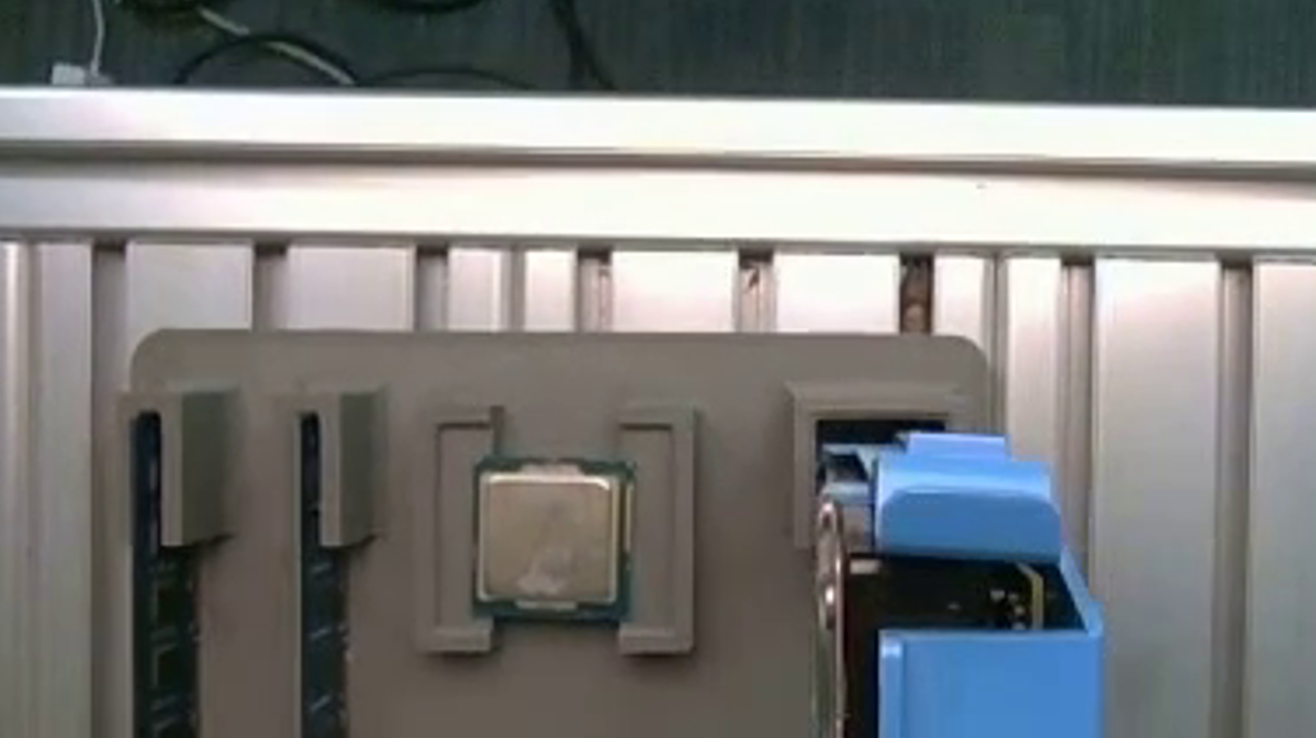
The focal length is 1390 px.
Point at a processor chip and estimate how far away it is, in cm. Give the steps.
Location: (551, 515)
Edge pixels: (549, 615), (555, 462)
Size in pixels = √((555 - 549)² + (615 - 462)²) = 153 px
Real size ≈ 3.6 cm
Depth = focal length × real size / size in pixels = 1390 × 3.6 / 153 = 32.7 cm
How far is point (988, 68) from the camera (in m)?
1.180
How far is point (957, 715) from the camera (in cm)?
11.6
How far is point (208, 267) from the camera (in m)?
0.338
